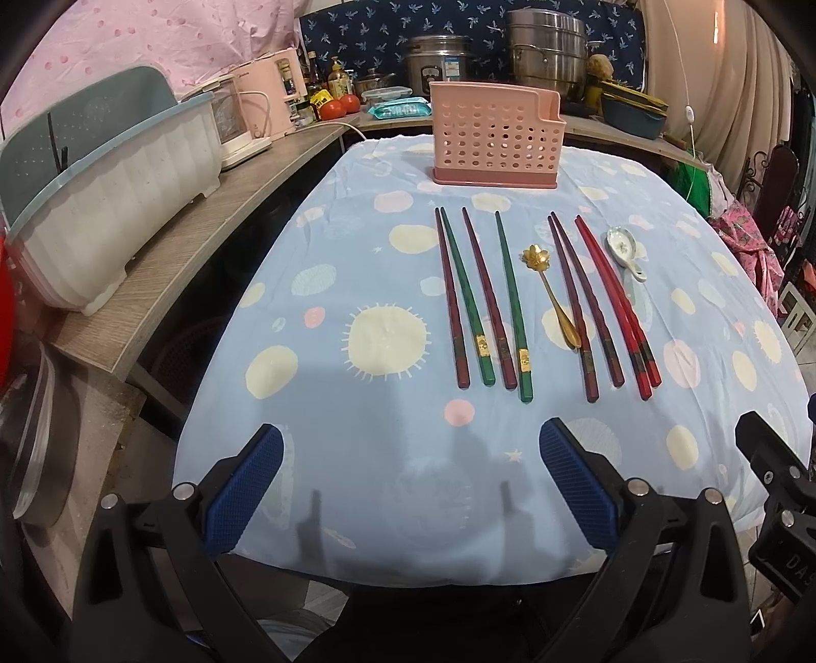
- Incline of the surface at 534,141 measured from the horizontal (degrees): 90 degrees
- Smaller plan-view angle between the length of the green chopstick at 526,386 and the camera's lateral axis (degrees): 84 degrees
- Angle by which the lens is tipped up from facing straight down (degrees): 40 degrees
